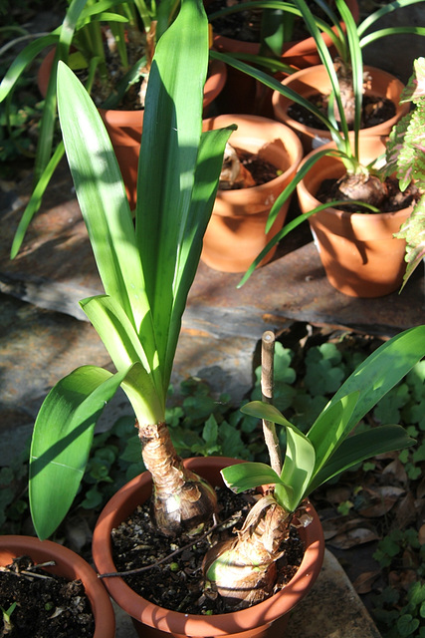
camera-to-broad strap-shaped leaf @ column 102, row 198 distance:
95.2 centimetres
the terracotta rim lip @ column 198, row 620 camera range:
97.3 centimetres
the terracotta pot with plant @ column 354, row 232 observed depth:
134.9 centimetres
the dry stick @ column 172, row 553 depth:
103.5 centimetres
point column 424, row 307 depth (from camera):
144.4 centimetres
